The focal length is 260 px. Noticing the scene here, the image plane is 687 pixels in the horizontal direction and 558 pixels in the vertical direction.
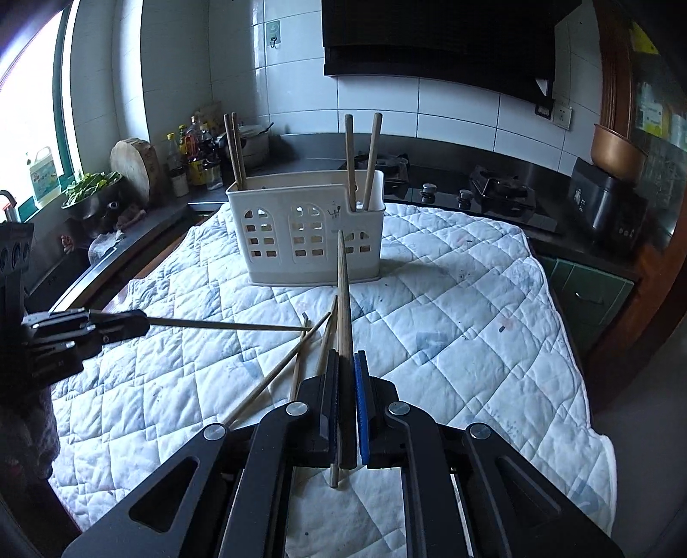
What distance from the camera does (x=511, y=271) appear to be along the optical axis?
1.285 ft

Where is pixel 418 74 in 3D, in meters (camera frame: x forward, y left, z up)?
(0.695, -0.281, 0.805)

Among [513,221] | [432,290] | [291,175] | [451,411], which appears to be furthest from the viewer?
[513,221]

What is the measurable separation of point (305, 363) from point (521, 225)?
26.39 inches

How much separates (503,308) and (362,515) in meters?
0.317

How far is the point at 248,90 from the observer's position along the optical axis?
920mm

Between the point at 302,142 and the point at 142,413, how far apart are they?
115.0 centimetres

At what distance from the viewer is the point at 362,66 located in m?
0.726

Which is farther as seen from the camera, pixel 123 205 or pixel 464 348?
pixel 123 205

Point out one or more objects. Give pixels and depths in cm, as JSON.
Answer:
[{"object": "chopping block", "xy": [135, 165], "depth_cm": 63.1}, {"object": "holder", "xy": [307, 229], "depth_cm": 31.8}, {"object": "gas hob", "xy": [493, 193], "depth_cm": 70.4}]

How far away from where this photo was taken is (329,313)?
33.0 centimetres

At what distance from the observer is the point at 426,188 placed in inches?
26.82

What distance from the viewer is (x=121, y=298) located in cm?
37.6

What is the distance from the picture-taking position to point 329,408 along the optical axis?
8.2 centimetres

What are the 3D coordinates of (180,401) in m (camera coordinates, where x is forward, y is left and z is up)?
(0.231, 0.177, -0.119)

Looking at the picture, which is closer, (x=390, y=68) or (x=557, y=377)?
(x=557, y=377)

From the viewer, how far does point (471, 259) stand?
16.50 inches

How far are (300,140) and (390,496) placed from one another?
1.229 m
